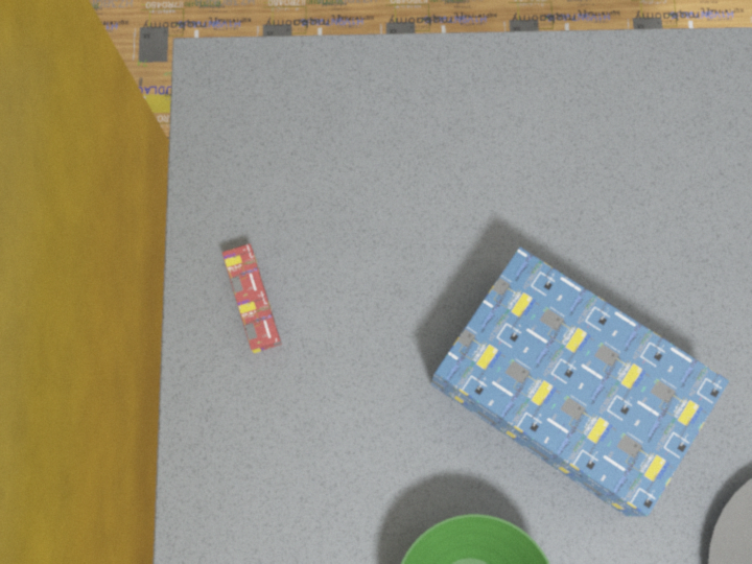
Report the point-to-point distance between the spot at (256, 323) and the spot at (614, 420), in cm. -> 37.8
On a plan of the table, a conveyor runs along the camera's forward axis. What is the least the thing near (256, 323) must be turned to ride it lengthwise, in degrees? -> 16
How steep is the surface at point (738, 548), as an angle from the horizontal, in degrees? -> 21
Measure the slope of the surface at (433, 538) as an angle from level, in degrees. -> 62
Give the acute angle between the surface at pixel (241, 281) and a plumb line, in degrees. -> 90
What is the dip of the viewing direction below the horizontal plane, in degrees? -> 76
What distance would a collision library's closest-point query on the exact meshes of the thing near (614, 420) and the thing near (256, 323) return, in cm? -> 16.5
